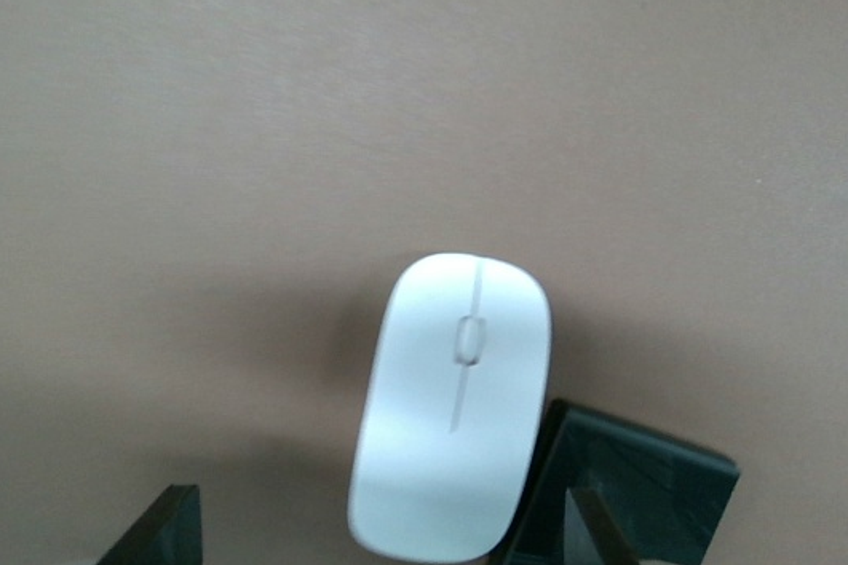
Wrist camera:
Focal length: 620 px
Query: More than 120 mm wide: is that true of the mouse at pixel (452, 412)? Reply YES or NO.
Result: NO
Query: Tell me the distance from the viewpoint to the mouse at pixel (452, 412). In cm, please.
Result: It's roughly 20.8 cm from the lens.
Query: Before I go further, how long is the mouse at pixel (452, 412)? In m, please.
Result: About 0.112 m, I think.
